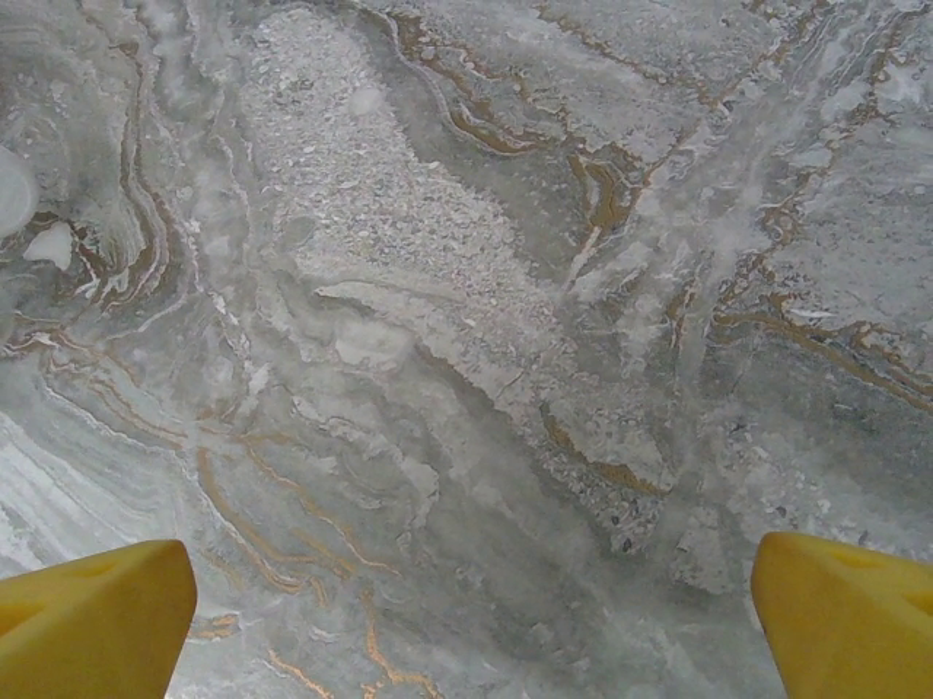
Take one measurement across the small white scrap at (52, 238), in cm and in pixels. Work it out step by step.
Actual size ≈ 1.4 cm
Edges: (46, 259), (57, 223)
Size in the image = √((57 - 46)² + (259 - 223)²) = 38 px
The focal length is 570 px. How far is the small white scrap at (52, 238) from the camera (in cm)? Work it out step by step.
Depth = focal length × actual size / size in the image = 570 × 1.4 / 38 = 21.0 cm
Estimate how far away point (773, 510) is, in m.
0.141
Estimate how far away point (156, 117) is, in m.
0.218
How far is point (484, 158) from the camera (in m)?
0.187
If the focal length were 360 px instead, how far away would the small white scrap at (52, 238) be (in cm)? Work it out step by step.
Depth = focal length × actual size / size in the image = 360 × 1.4 / 38 = 13.3 cm
